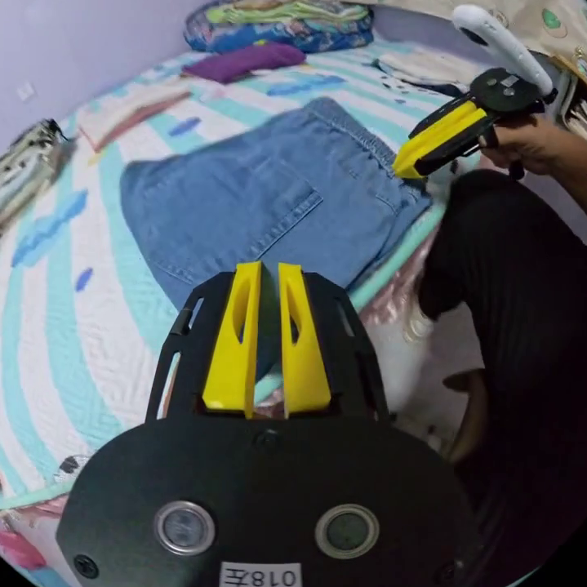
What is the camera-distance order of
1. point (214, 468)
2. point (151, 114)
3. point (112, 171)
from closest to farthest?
point (214, 468), point (112, 171), point (151, 114)

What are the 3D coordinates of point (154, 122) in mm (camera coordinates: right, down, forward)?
(-409, -499, 477)

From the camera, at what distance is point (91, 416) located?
19.0cm

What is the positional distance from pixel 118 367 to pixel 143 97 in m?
0.84

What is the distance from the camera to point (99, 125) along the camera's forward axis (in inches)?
17.96

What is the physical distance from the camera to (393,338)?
0.90m

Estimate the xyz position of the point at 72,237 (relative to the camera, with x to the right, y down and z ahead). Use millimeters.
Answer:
(-429, -94, 305)

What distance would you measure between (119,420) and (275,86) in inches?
34.54

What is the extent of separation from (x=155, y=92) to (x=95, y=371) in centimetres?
87.1

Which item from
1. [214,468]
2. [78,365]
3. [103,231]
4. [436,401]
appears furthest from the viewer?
[436,401]

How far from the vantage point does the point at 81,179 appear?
392mm

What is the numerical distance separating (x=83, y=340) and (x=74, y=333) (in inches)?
0.99

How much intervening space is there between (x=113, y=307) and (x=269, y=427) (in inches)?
11.79

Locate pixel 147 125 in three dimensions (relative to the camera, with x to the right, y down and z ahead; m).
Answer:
(-0.436, -0.497, 0.477)

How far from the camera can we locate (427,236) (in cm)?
38.3

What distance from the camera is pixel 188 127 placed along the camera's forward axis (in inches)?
17.19

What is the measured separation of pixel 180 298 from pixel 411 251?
33.2cm

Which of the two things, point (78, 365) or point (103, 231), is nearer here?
point (78, 365)

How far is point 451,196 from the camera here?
1.230ft

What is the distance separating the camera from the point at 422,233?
1.120 feet

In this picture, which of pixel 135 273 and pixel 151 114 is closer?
pixel 135 273

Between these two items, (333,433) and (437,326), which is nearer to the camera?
(333,433)

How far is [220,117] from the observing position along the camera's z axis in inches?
17.61
